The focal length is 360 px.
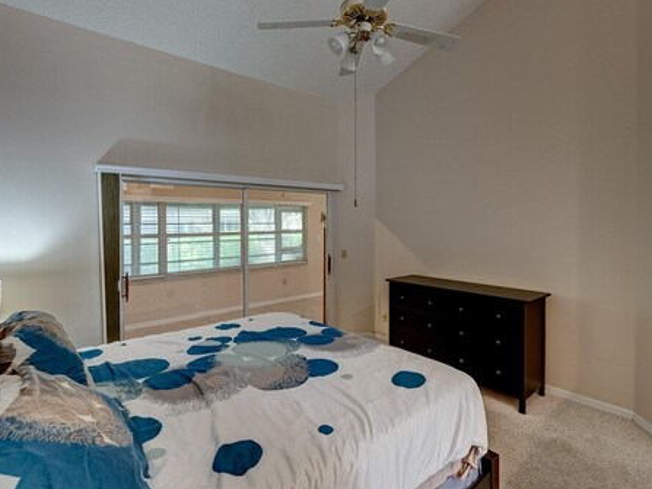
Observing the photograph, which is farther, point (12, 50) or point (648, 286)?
point (12, 50)

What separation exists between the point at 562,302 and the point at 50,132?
14.1 feet

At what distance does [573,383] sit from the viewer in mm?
2871

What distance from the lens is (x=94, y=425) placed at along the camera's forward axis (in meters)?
1.19

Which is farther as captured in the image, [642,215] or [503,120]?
[503,120]

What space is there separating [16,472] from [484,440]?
168cm

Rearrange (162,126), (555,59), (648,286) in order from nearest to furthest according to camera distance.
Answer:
1. (648,286)
2. (555,59)
3. (162,126)

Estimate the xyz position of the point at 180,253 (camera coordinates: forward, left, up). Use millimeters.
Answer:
(4143, 1528, -76)

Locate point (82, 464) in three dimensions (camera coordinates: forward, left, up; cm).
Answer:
(99, 58, -53)

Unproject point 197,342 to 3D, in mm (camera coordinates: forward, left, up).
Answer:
(2445, 784, -606)

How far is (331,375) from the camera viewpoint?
1.83 m

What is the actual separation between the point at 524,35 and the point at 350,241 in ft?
9.47

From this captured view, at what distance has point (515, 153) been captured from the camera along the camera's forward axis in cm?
313

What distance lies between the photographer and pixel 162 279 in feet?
13.4

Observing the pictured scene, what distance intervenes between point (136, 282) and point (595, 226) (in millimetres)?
4162

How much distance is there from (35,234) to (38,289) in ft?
1.38

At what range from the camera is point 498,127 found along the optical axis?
10.7ft

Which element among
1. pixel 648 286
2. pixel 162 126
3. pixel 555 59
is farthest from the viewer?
pixel 162 126

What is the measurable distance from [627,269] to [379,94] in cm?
335

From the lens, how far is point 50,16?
2947mm

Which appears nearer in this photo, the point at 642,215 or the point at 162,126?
the point at 642,215

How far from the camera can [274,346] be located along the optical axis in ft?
7.47

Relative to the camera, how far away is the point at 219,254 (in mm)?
4261
